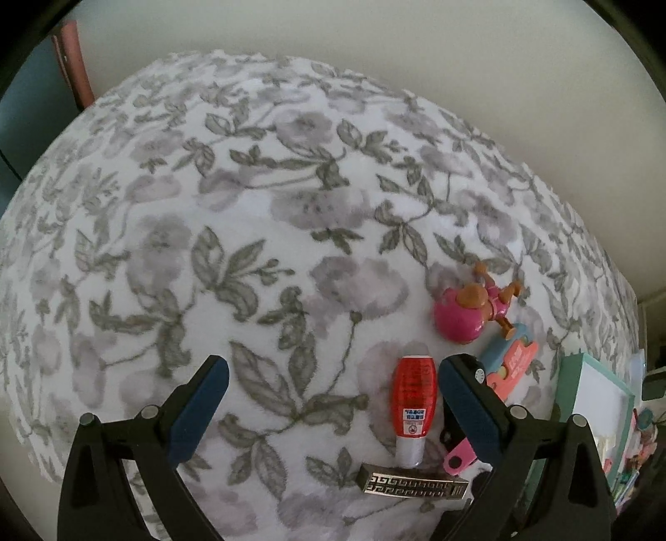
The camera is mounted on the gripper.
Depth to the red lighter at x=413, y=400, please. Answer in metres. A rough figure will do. 0.14 meters
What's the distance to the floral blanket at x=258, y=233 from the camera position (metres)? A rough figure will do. 0.18 meters
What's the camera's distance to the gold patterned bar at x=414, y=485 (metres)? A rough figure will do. 0.12 meters
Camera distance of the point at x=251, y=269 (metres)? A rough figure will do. 0.17 meters
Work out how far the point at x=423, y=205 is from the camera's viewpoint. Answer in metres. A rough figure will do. 0.19 meters
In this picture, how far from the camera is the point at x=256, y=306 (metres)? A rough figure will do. 0.16 meters
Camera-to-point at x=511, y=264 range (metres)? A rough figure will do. 0.20 meters
